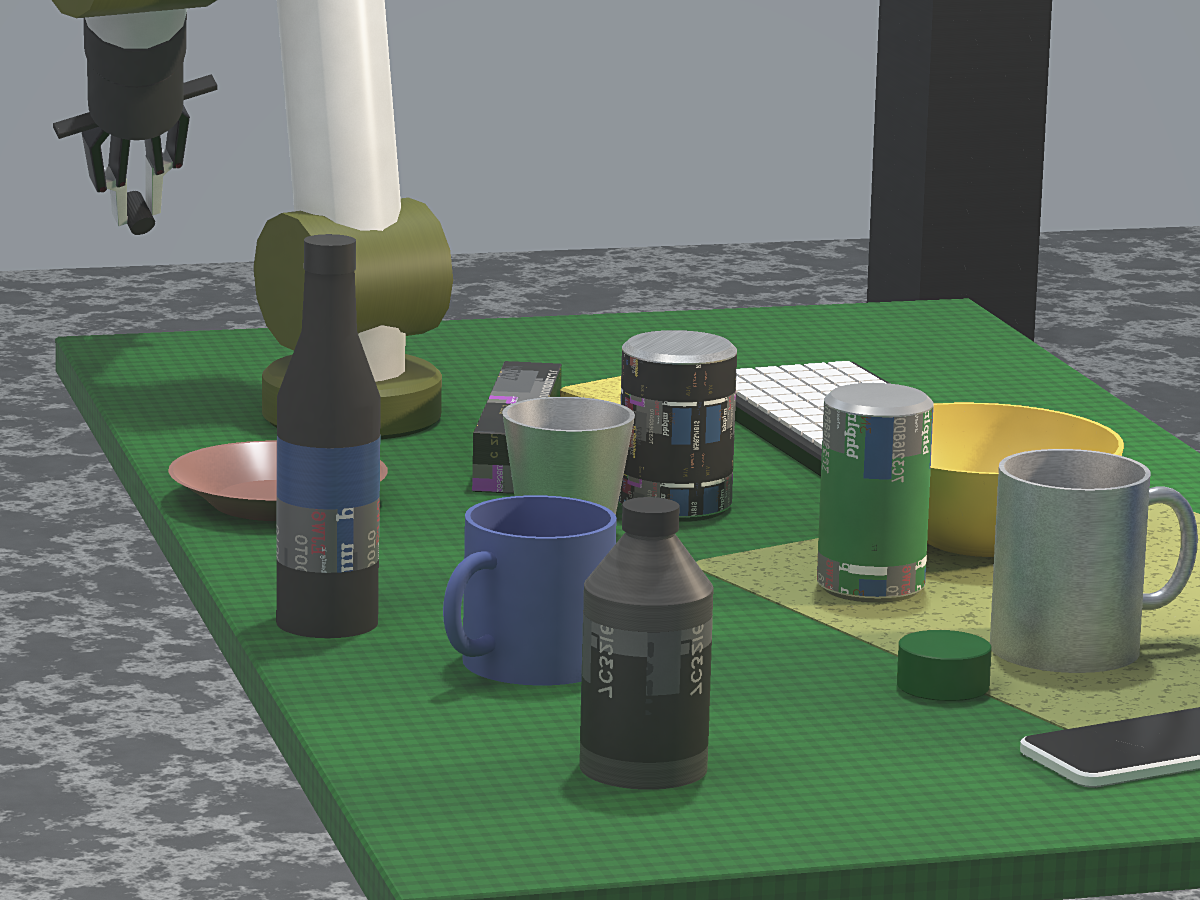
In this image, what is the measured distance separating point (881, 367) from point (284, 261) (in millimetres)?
484

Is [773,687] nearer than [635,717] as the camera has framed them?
No

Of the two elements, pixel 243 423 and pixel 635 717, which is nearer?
pixel 635 717

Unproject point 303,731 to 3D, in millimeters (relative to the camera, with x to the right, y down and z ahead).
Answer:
(-162, 154, 2311)

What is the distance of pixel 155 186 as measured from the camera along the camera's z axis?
312.6cm

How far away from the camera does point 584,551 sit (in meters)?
2.38

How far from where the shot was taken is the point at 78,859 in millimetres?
4436

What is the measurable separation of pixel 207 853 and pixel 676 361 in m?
1.90

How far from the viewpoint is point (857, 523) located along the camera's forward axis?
8.337ft

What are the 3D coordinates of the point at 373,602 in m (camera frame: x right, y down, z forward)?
(-0.133, 0.089, 2.482)

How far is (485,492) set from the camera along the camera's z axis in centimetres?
277.0

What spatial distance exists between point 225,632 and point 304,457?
133mm

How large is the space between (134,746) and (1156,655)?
246.7 centimetres

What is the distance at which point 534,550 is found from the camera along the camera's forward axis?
7.790 feet

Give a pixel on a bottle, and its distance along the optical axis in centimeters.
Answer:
(328,459), 243.9 centimeters

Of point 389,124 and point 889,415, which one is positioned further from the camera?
point 389,124

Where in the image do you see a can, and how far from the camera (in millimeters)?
[680, 420], 2694 millimeters

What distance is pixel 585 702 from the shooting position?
2.25 meters

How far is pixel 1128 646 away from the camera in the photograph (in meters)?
2.45
